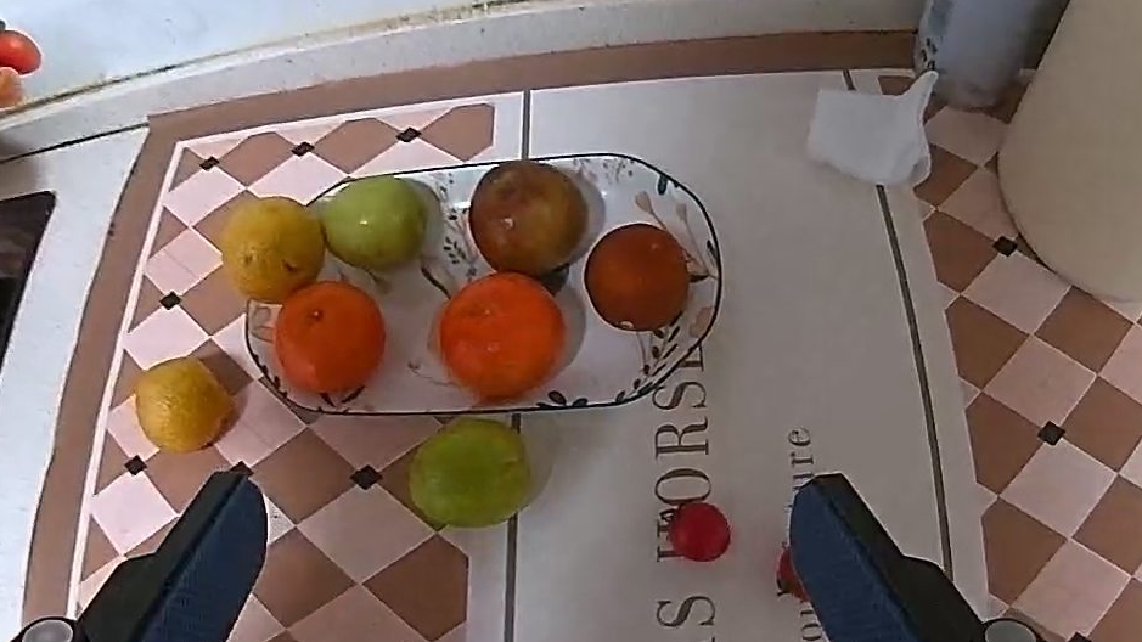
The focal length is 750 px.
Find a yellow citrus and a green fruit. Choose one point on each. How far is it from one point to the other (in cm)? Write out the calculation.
Yellow citrus: pixel (181, 405), depth ≈ 39.5 cm
Green fruit: pixel (471, 472), depth ≈ 34.3 cm
Gap in the image plane ≈ 17.3 cm
Depth gap = 39.5 − 34.3 = 5.2 cm
Straight-line distance = √(gap in the image plane² + depth gap²) = √(17.3² + 5.2²) = 18.1 cm
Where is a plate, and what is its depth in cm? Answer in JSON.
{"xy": [690, 231], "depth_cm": 41.4}
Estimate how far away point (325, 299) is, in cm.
39.5
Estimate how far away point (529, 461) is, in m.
0.390
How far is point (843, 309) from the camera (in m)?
0.397
